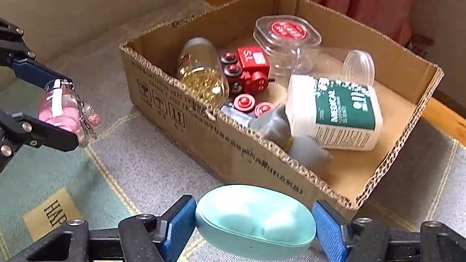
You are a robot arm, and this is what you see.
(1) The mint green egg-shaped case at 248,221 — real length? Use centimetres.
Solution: 4.9cm, roughly.
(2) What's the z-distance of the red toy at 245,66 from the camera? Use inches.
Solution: 12.5in from the camera.
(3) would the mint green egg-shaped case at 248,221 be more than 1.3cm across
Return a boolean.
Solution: true
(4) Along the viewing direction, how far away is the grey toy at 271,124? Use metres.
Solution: Depth: 0.227m.
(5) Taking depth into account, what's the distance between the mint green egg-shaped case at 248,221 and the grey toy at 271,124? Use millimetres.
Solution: approx 115mm
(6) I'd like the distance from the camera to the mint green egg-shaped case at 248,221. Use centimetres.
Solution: Looks like 12.0cm.
